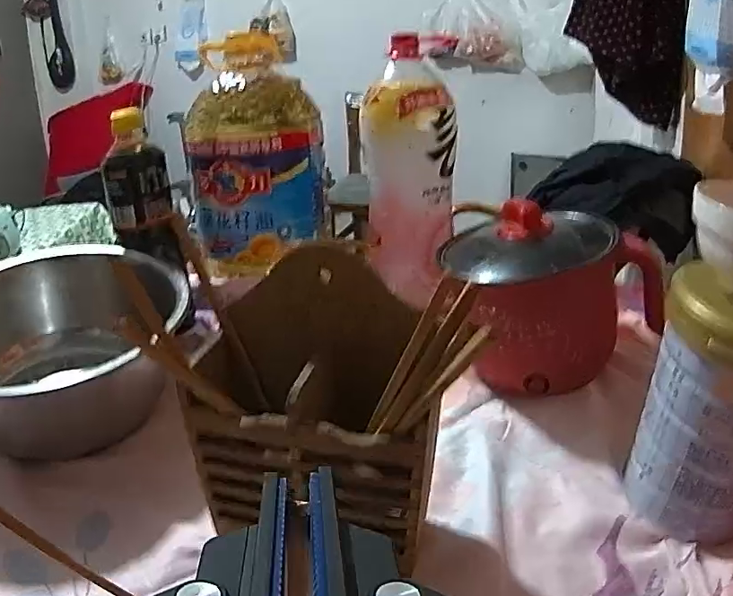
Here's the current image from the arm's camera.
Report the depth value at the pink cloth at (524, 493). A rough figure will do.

39cm

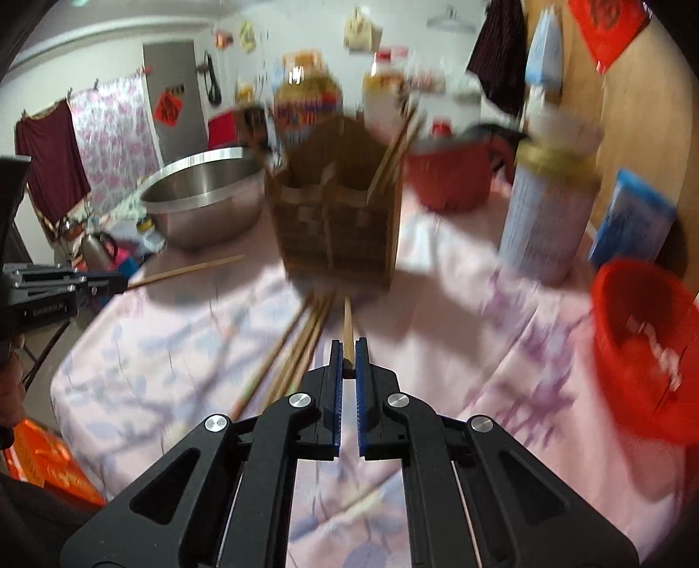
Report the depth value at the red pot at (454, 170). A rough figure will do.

38cm

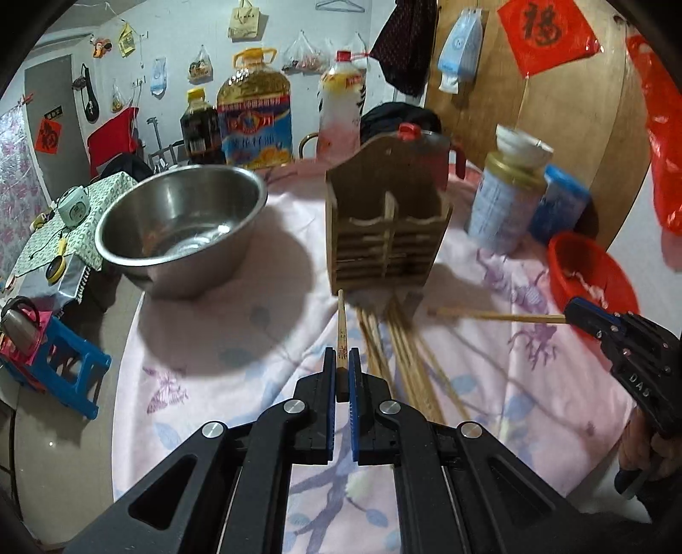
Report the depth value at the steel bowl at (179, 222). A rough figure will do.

41cm

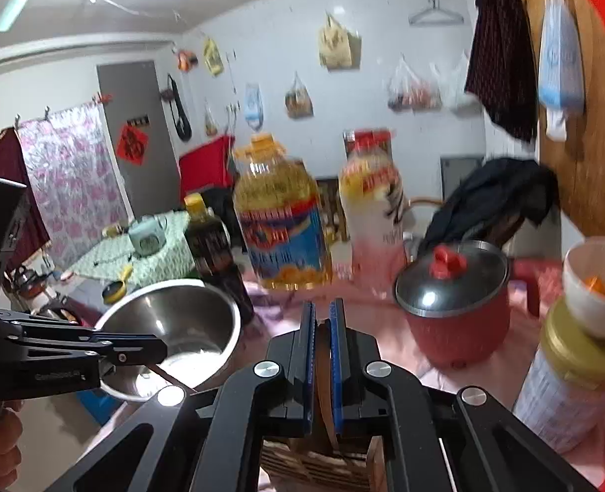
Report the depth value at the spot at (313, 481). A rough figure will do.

27cm

